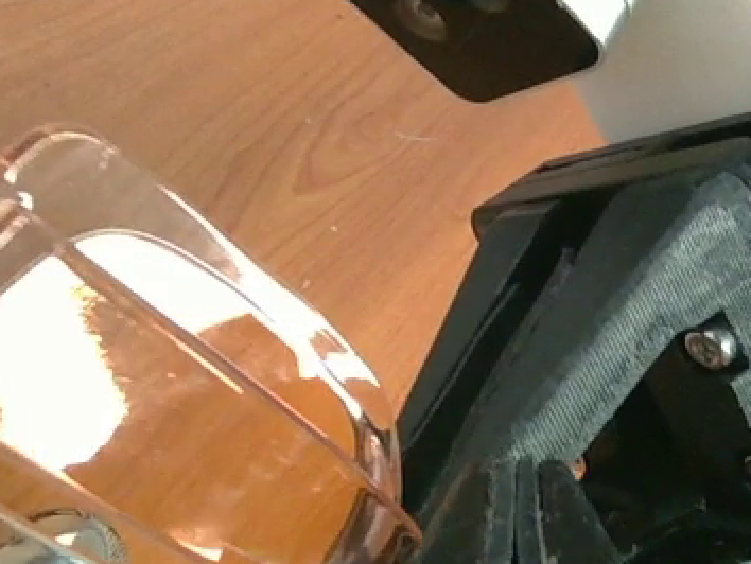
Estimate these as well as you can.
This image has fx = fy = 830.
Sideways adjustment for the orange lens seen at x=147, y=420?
left by 3.7 cm
